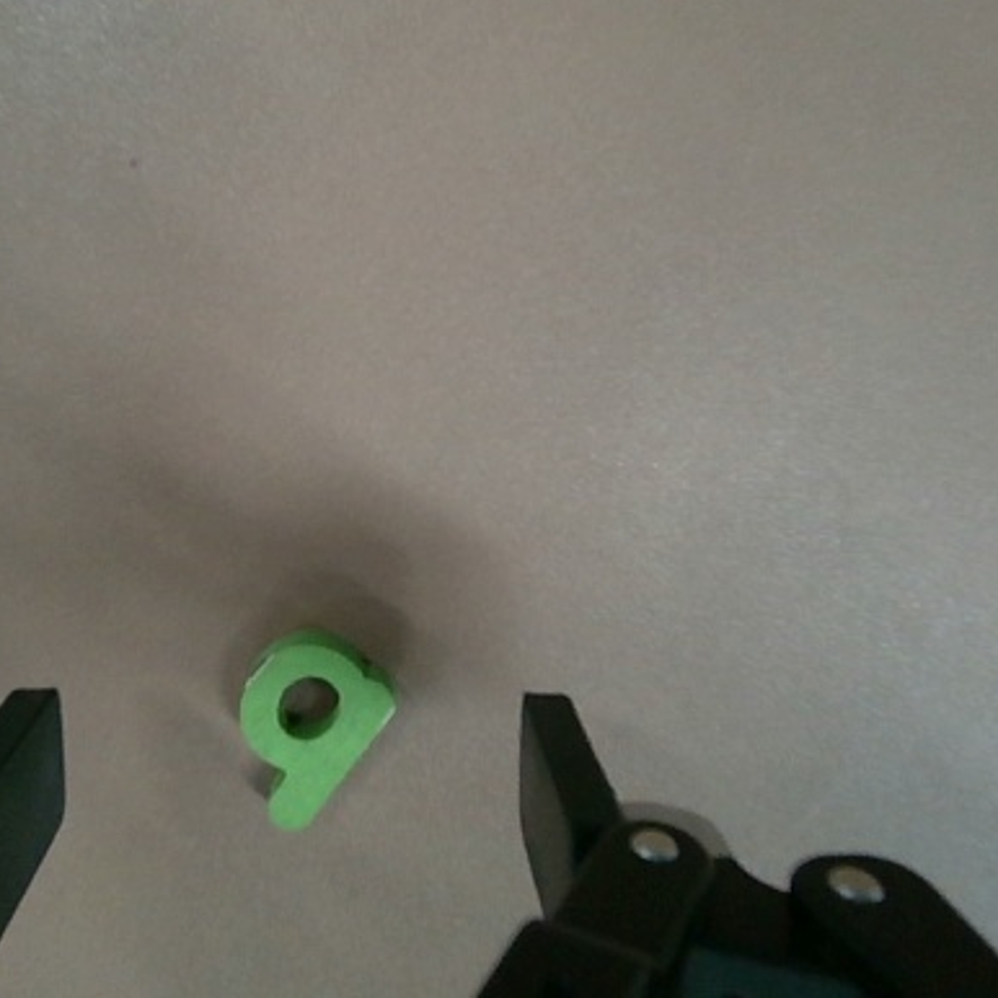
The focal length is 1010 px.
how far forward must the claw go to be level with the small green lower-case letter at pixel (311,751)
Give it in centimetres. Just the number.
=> 1.1
